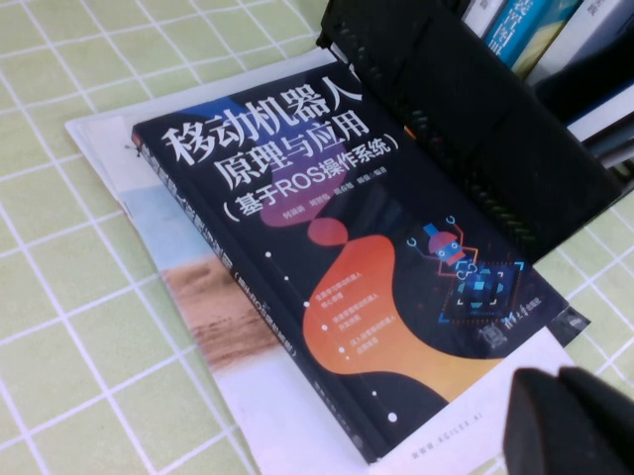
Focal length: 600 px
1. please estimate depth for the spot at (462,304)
Roughly 35.7 centimetres.
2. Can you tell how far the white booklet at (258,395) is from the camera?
Roughly 31.8 centimetres.
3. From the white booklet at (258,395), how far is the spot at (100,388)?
Roughly 8.0 centimetres.
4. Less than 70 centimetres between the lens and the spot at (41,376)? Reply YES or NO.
YES.
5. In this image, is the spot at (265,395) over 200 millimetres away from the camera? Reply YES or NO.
YES.
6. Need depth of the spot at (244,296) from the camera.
Roughly 34.6 centimetres.
